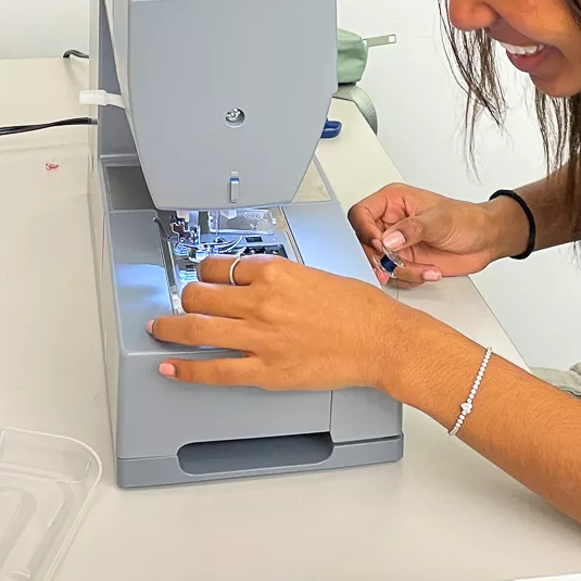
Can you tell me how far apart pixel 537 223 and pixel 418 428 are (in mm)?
405

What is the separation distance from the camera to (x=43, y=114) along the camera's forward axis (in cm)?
140

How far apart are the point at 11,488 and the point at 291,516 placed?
21 cm

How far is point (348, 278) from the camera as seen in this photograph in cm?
90

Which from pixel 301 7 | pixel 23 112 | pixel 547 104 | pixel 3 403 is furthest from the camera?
pixel 23 112

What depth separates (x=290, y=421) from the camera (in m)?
0.87

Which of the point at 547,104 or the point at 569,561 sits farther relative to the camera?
the point at 547,104

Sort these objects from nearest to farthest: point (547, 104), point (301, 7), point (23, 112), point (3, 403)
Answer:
1. point (301, 7)
2. point (3, 403)
3. point (547, 104)
4. point (23, 112)

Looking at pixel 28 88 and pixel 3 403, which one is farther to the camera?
pixel 28 88

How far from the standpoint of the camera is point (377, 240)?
1127mm

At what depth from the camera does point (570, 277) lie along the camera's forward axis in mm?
1979

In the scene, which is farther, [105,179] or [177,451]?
[105,179]

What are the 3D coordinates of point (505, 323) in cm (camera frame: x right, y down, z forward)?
(38, 6, 199)

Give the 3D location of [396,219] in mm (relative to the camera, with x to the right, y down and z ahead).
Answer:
(110, -73, 1170)

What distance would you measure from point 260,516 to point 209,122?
29 cm

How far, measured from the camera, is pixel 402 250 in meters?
1.14

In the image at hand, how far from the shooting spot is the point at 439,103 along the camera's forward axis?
179 cm

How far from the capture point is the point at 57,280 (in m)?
1.11

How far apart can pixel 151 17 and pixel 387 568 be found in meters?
0.40

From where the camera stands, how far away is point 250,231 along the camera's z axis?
0.97 metres

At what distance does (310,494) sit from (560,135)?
503 millimetres

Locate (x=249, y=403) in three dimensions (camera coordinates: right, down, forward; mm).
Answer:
(-31, 84, 859)

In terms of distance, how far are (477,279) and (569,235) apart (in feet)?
2.33
